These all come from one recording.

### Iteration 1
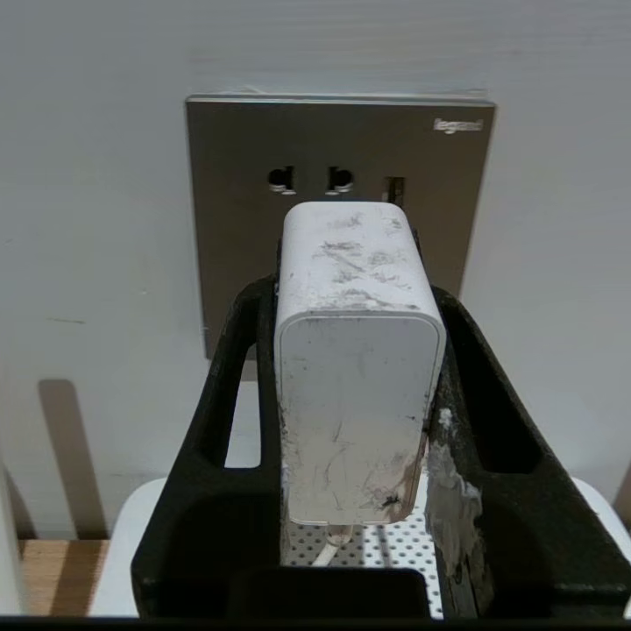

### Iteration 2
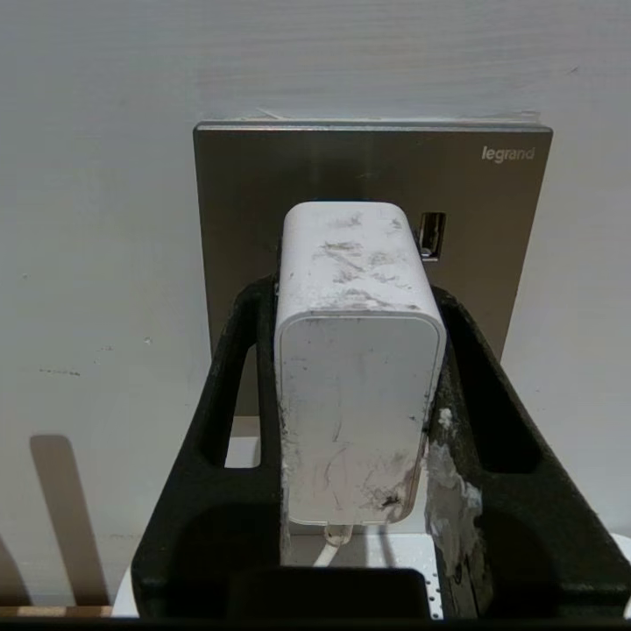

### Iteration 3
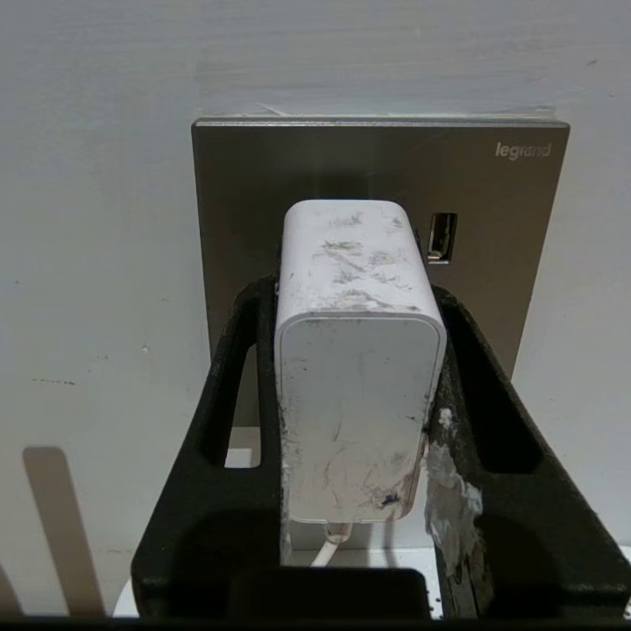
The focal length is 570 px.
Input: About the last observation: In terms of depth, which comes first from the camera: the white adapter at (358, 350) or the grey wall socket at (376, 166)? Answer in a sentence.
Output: Of the white adapter at (358, 350) and the grey wall socket at (376, 166), the lower depth value goes to the white adapter.
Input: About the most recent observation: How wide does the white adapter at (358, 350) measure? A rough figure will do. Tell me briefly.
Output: Width-wise, the white adapter at (358, 350) comes in at 29 mm.
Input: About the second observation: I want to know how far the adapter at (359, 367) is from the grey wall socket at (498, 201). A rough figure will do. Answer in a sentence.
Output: distance from the adapter at (359, 367) to the grey wall socket at (498, 201) is roughly 75 mm
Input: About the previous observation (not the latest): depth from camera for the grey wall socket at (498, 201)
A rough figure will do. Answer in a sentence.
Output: Measured from the camera, the grey wall socket at (498, 201) is 148 mm away.
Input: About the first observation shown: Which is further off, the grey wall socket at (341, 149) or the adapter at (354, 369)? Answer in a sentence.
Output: Looking at the grey wall socket at (341, 149) and the adapter at (354, 369), the one further back is the grey wall socket.
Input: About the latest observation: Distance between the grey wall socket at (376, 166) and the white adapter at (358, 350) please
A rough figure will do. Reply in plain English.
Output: Straight-line distance, the grey wall socket at (376, 166) to the white adapter at (358, 350): 57 mm.
